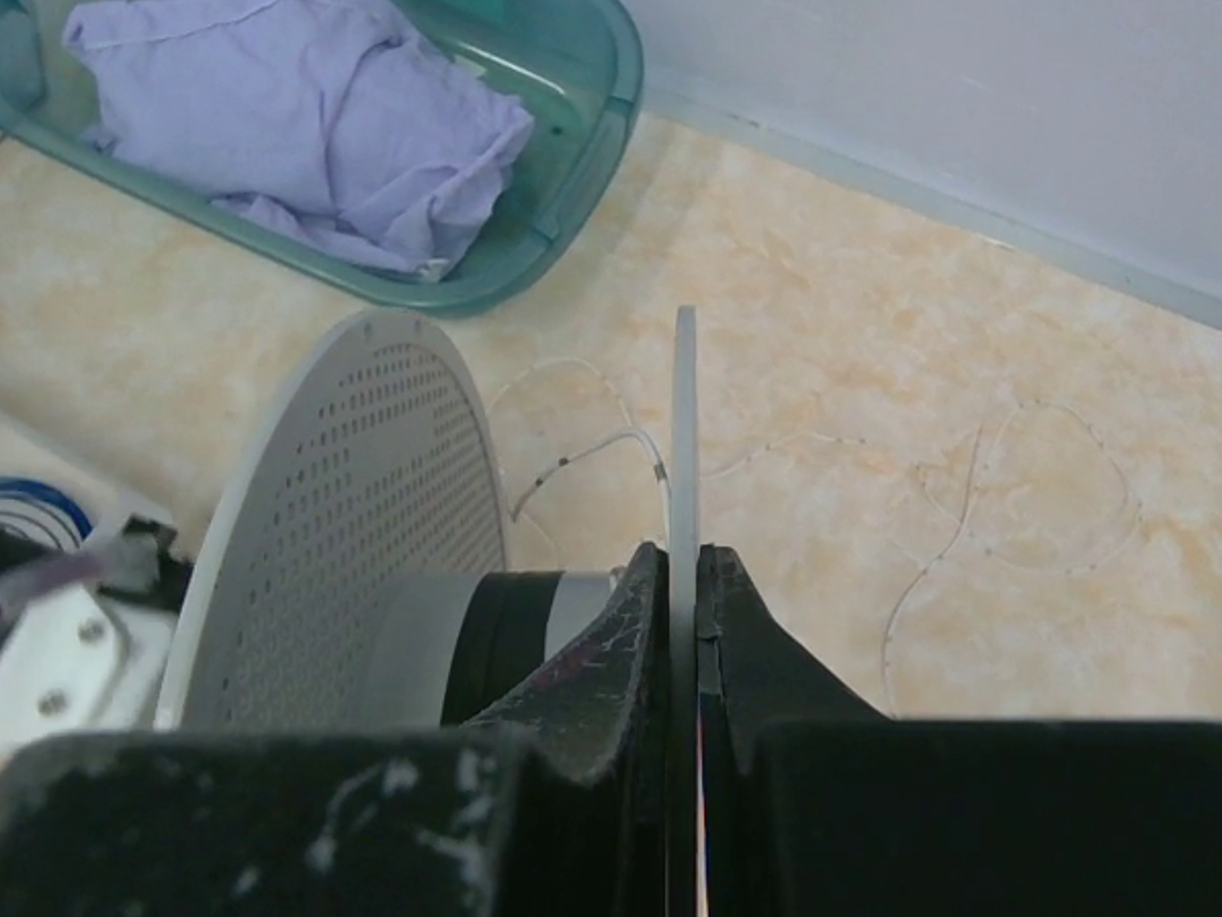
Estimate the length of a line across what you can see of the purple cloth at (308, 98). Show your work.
Real size ≈ 25.4 cm
Opposite edges: (100, 2), (505, 190)
Size in the image = √((505 - 100)² + (190 - 2)²) = 447 px
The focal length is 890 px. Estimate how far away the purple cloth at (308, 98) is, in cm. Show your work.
Depth = focal length · real size / size in the image = 890 · 25.4 / 447 = 50.6 cm
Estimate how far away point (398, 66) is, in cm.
52.0
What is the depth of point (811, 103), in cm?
60.7
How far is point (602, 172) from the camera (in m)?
0.521
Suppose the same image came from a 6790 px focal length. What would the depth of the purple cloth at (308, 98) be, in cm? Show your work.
Depth = focal length · real size / size in the image = 6790 · 25.4 / 447 = 385.8 cm
